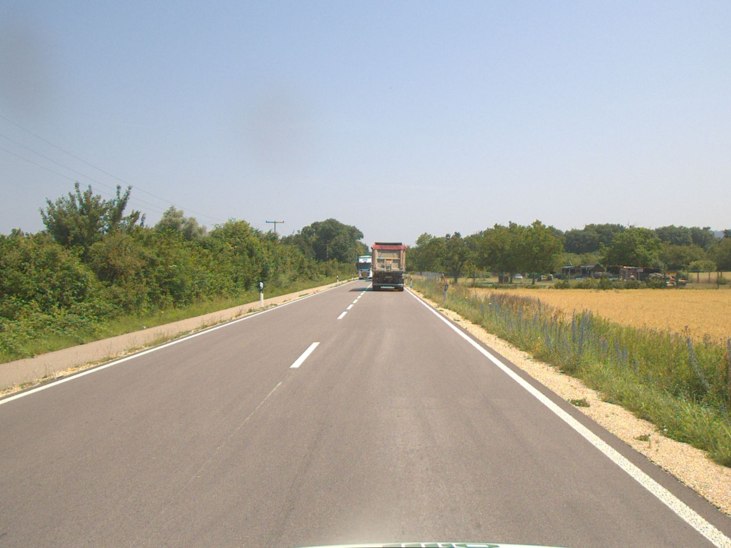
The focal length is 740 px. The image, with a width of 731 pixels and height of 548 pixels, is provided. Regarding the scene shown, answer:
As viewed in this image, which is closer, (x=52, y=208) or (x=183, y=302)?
(x=183, y=302)

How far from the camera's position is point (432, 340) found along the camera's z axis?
54.6 feet

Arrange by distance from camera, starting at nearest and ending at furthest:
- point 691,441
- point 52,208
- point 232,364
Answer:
point 691,441 < point 232,364 < point 52,208

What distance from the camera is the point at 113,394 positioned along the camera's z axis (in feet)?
32.4

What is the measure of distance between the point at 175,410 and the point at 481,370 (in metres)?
5.14

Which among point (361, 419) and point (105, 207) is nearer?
point (361, 419)

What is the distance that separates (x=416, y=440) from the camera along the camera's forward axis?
6750mm

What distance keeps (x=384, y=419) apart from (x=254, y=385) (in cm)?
294

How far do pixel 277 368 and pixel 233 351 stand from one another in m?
3.13

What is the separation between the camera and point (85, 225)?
3937cm

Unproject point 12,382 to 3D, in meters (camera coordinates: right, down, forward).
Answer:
(-6.09, 1.79, 13.05)

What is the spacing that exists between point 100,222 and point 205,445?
35.3 metres

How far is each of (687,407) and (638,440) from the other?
1287 mm

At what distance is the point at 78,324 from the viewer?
71.7 ft

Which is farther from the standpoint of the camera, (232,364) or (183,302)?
(183,302)

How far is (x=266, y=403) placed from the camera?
864 cm

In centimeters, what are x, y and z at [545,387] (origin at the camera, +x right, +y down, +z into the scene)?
(242, 146, 981)

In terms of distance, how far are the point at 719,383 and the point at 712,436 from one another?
218 centimetres

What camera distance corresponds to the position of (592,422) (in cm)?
752

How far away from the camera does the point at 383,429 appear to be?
7262 millimetres

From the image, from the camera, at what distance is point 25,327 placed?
819 inches

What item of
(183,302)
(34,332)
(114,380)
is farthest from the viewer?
(183,302)

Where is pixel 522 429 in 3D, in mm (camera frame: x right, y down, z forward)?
(1566, 1475, 7294)
